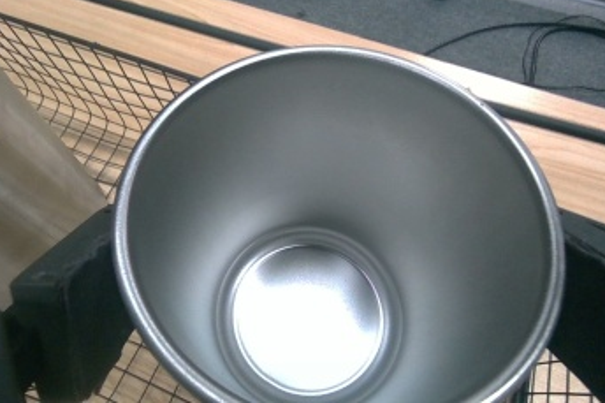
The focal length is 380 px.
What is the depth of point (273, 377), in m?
0.10
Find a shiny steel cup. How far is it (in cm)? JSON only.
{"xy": [340, 261], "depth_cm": 12.1}
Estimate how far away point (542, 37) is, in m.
1.25
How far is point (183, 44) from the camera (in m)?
0.29
